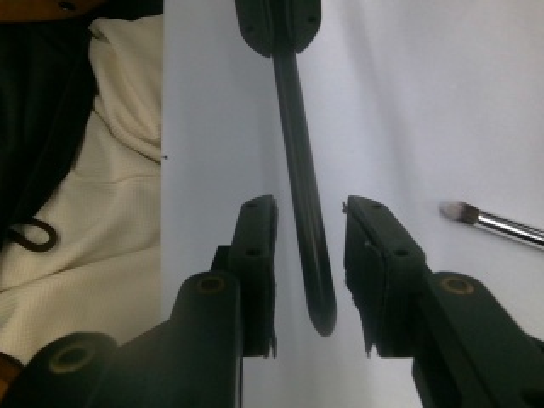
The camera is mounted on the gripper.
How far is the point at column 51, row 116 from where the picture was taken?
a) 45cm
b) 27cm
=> b
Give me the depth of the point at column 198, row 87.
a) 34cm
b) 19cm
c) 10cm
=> b
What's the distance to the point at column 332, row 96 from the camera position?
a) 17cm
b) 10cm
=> a
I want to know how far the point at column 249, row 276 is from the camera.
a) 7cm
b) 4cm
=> a
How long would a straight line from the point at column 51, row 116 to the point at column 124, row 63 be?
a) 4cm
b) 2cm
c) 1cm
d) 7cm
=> d
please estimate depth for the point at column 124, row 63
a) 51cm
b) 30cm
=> b
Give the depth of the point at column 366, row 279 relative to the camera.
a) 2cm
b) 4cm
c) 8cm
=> c
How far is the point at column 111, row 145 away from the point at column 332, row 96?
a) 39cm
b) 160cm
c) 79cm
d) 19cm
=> d
